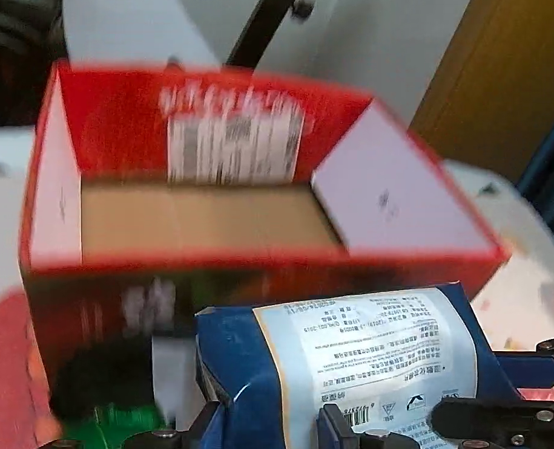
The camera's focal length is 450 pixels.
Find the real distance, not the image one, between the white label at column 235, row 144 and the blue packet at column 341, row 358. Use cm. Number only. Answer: 30.4
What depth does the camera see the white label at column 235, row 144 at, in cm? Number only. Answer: 42.0
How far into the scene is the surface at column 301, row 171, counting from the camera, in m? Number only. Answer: 0.466
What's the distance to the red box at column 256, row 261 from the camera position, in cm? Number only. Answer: 21.2
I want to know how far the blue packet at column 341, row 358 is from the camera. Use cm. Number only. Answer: 14.8
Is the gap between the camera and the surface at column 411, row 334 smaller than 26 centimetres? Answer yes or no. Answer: yes
